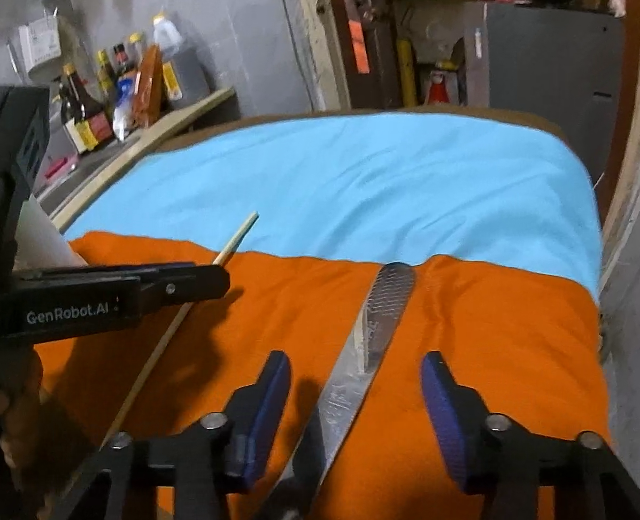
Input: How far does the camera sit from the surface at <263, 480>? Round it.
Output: 11 centimetres
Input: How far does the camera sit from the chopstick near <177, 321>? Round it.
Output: 18 centimetres
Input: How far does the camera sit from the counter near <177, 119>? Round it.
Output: 59 centimetres
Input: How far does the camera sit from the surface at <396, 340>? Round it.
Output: 14 centimetres
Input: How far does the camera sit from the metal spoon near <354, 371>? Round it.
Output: 14 centimetres
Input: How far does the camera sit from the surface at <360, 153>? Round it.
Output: 24 centimetres
